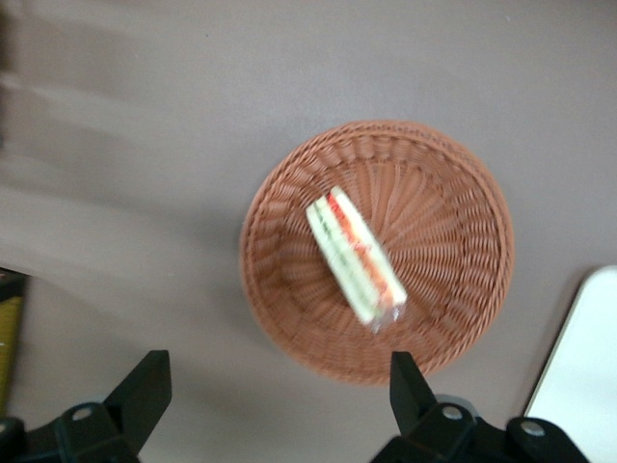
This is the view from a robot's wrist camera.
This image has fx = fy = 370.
<question>What is the distance between the camera and the point at pixel (579, 376)? (Unit: centimeters) Answer in a sentence.</question>
<answer>The point at pixel (579, 376) has a depth from the camera of 48.1 centimeters.</answer>
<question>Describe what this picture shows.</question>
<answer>A wrapped sandwich lies in a round brown wicker basket on a grey surface, with two black gripper fingers at the bottom of the view.</answer>
<question>Check whether the distance from the camera to the spot at (385, 51) exceeds 30 centimeters. Reply YES or NO.</question>
<answer>YES</answer>
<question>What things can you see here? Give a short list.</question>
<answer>wicker basket, wrapped sandwich, black gripper fingers, white object, black and yellow object</answer>
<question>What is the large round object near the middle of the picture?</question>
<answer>a brown wicker basket</answer>
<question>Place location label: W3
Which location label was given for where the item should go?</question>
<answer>W3</answer>
